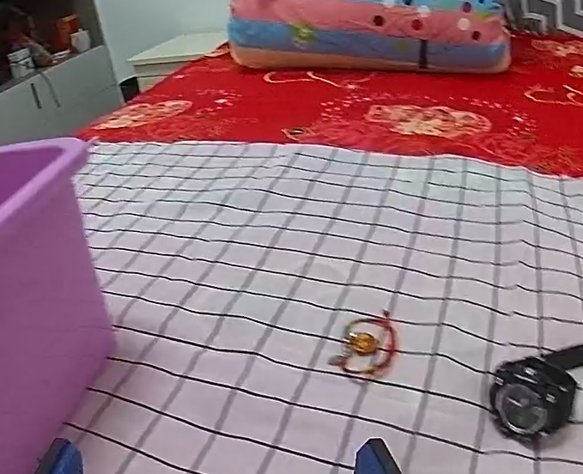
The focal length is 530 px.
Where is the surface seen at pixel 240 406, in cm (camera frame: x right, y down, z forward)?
(-3.7, 12.7, 38.1)

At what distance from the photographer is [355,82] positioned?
110.1 centimetres

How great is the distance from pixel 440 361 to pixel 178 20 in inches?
85.08

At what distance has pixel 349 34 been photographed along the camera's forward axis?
107.9 cm

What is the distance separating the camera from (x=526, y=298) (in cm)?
46.4

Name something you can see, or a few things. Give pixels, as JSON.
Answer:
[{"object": "red-cord bracelet", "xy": [368, 347]}]

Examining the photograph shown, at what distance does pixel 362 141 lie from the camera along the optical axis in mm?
806

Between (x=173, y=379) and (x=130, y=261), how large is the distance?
19.5cm

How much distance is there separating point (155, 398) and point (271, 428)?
0.098 meters

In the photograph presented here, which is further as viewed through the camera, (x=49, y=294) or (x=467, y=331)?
(x=467, y=331)

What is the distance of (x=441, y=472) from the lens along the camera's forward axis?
0.319 m

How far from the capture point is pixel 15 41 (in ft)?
6.783

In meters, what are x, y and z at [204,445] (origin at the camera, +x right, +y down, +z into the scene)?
(-0.060, 0.148, 0.352)

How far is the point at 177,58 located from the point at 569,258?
64.21 inches

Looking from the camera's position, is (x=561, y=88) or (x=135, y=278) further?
(x=561, y=88)

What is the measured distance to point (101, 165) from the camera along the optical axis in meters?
0.829

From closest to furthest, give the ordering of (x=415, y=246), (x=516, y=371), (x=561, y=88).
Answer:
(x=516, y=371) → (x=415, y=246) → (x=561, y=88)

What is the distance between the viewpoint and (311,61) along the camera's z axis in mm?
1161
